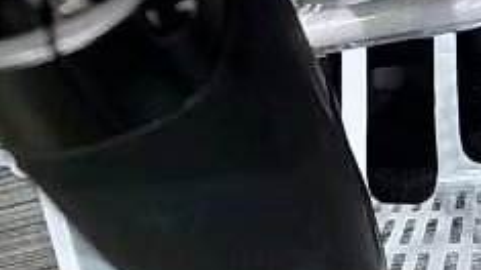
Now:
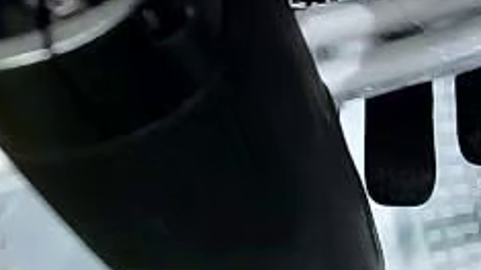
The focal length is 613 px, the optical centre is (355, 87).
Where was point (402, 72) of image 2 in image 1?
moved
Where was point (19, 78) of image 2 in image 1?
on the gripper
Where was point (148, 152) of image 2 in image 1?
on the gripper
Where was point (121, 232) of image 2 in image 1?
on the gripper
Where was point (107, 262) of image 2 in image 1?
on the gripper
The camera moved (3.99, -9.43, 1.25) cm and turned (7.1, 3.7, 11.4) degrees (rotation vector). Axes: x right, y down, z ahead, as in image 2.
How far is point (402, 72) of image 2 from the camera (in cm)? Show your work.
Same point in image 1: it moved, so can't triangulate
Depth by eye ≈ 10.2 cm
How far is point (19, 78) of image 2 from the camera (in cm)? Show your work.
Same point in image 1: it moves with the camera, so can't triangulate
Depth by eye ≈ 5.2 cm
